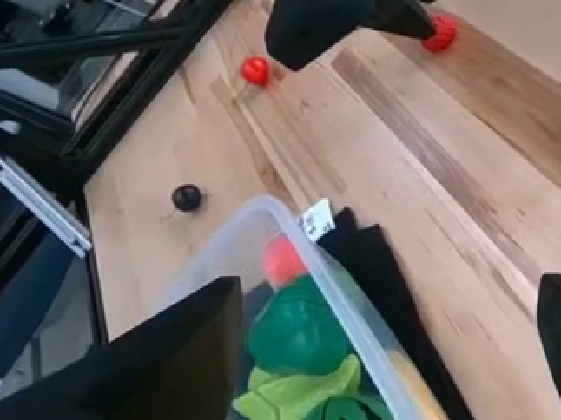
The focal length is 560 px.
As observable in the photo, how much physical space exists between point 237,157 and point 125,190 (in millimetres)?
176

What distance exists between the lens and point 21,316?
4.774 feet

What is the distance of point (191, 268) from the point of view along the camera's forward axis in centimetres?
32.0

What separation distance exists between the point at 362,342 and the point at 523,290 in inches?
3.88

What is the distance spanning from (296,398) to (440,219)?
127mm

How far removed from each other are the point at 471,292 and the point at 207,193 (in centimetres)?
27.3

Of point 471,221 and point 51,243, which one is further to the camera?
point 51,243

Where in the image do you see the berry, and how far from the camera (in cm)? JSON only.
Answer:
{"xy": [440, 35], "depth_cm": 35.6}

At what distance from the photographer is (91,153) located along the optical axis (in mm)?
679

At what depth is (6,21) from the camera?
135.71 inches

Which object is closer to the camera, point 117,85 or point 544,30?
point 544,30

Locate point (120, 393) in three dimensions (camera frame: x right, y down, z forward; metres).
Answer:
(-0.018, 0.020, 0.066)

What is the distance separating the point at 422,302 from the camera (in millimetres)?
305

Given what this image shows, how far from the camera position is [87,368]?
72 mm

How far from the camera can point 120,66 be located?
726 millimetres

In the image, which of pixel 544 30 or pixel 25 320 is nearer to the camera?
pixel 544 30

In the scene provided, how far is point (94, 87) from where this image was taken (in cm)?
76.5

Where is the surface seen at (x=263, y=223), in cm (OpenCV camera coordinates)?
(-0.8, 0.7, 30.7)
